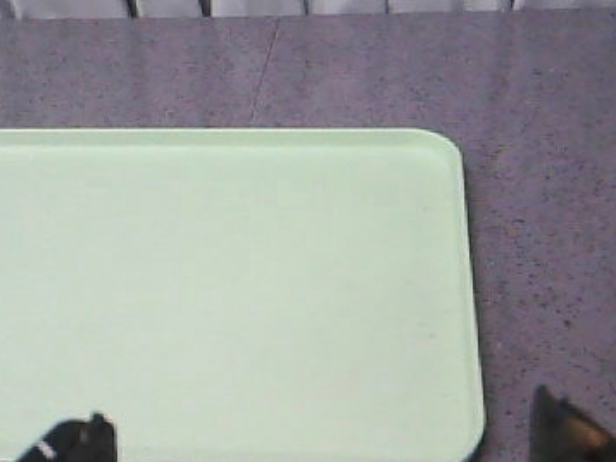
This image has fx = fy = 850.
Please identify which of pixel (49, 140) and pixel (613, 445) is nearest the camera.
pixel (613, 445)
What's the distance from my viewpoint to pixel (97, 221)?
0.491 m
How much distance separates the camera from pixel (237, 424)?
0.376 m
How far is pixel (316, 307) located from pixel (237, 424)?
0.081 m
So how far away from us is pixel (316, 307) in this picture?
0.432 m
